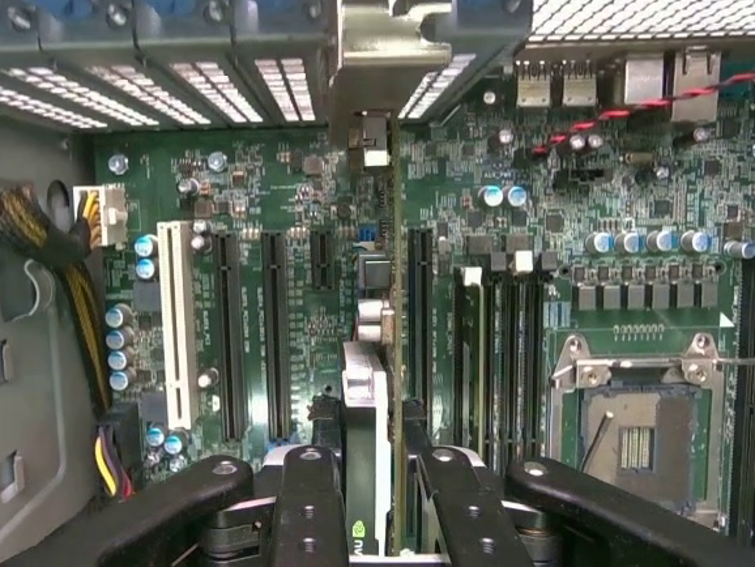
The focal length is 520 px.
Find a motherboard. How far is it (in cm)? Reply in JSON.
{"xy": [570, 276], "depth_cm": 22.0}
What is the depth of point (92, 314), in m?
0.210
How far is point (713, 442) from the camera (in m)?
0.226
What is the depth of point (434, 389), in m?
0.224
